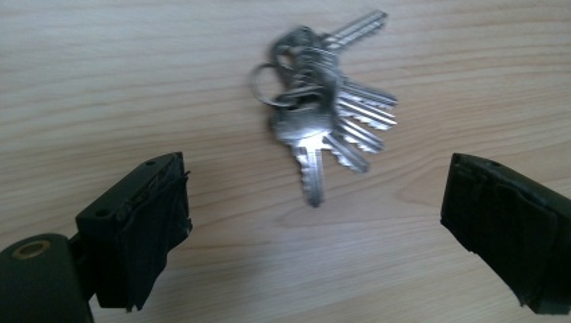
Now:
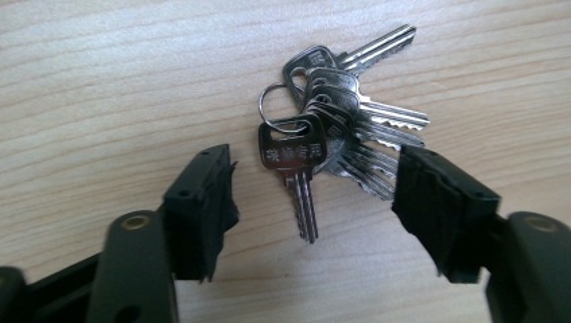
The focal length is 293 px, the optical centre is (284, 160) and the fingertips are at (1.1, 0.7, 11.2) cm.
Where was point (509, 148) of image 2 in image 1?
[459, 131]
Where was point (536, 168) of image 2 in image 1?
[479, 149]
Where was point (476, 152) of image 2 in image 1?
[433, 133]
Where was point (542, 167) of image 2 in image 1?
[483, 148]
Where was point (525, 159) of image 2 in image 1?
[471, 141]
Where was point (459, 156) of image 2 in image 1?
[420, 136]
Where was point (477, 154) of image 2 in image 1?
[434, 134]
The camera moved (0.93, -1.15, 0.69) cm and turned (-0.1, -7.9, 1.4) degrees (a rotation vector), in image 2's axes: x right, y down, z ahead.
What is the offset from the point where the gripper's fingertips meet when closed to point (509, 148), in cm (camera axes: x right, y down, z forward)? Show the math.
Same point in image 1: (459, 131)
Lens distortion: small
Without the rotation = (459, 131) rotated by (0.1, 7.9, -1.4) degrees = (518, 122)
Parallax in y = 122 - 148 = -26 px
Pixels from centre = 122 - 160 = -38 px
Depth = (focal length * move down - pixels from centre * move ahead) / parallax = (293 * (-1.15) - (-38) * 0.69) / (-26) = (-336.95 - (-26.22)) / (-26) = -310.73 / (-26) = 12.0 cm
Right of the camera: about 9.4 cm
Down from the camera: about -0.5 cm
From the fingertips = (right, down, depth) - fingertips = (9.4, -0.5, 12.0) - (1.1, 0.7, 11.2) = (8.3, -1.2, 0.8) cm
Between the fingers? no
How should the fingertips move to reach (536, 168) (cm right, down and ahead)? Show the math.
Same point in image 1: (479, 149)
Lens distortion: small
Without the rotation = (479, 149) rotated by (0.1, 7.9, -1.4) degrees = (543, 141)
Parallax in y = 141 - 168 = -27 px
Pixels from centre = 141 - 160 = -19 px
Depth = (focal length * move down - pixels from centre * move ahead) / parallax = (293 * (-1.15) - (-19) * 0.69) / (-27) = (-336.95 - (-13.11)) / (-27) = -323.84 / (-27) = 12.0 cm
Right of the camera: about 10.5 cm
Down from the camera: about 0.3 cm
From the fingertips = (right, down, depth) - fingertips = (10.5, 0.3, 12.0) - (1.1, 0.7, 11.2) = (9.4, -0.4, 0.8) cm
Between the fingers? no
